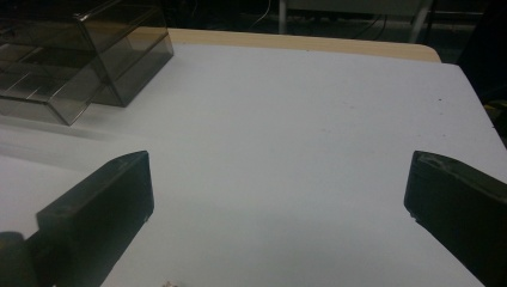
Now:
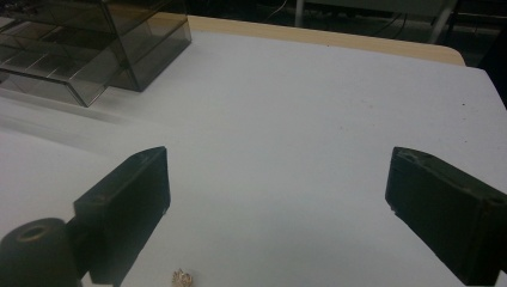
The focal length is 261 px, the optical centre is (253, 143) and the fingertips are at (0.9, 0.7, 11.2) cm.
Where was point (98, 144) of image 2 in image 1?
[82, 161]
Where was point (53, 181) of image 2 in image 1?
[36, 202]
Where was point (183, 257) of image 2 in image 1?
[171, 269]
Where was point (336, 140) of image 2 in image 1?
[322, 143]
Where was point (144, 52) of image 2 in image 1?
[125, 67]
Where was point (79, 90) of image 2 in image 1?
[60, 109]
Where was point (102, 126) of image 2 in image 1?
[85, 143]
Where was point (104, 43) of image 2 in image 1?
[84, 61]
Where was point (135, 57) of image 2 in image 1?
[117, 73]
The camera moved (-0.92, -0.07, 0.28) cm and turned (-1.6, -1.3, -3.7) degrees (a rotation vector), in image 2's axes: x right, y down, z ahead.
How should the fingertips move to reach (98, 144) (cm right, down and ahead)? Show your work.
Same point in image 1: (82, 161)
Lens distortion: small
Corrected for the turn = (82, 161) rotated by (1.6, 1.3, 3.7) degrees = (90, 143)
Shift in x = 90 - 98 = -8 px, too small to triangulate
Estimated depth ≈ 26.0 cm
Right of the camera = (x - centre x) * depth / focal length = (98 - 253) * 26.0 / 261 = -15.4 cm
Down from the camera = (y - centre y) * depth / focal length = (144 - 143) * 26.0 / 261 = 0.1 cm
Offset = (right, down, depth) - fingertips = (-15.4, 0.1, 26.0) - (0.9, 0.7, 11.2) = (-16.3, -0.6, 14.8) cm
Would the fingertips close on that exact spot? no
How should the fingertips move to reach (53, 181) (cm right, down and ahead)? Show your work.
Same point in image 1: (36, 202)
Lens distortion: small
Corrected for the turn = (36, 202) rotated by (1.6, 1.3, 3.7) degrees = (44, 180)
Shift in x = 44 - 53 = -9 px, too small to triangulate
Estimated depth ≈ 23.1 cm
Right of the camera ≈ -17.9 cm
Down from the camera ≈ 3.4 cm
Offset = (right, down, depth) - fingertips = (-17.9, 3.4, 23.1) - (0.9, 0.7, 11.2) = (-18.8, 2.7, 11.9) cm
Would the fingertips close on that exact spot? no
